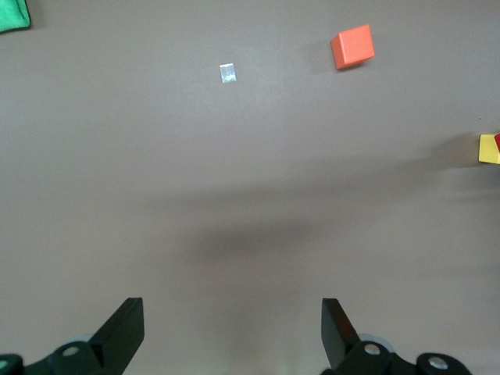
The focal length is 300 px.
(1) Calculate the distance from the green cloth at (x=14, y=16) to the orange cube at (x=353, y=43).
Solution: roughly 55.3 cm
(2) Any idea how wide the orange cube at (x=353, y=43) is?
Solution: Approximately 6.2 cm.
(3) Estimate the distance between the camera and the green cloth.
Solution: The green cloth sits about 49.5 cm away.
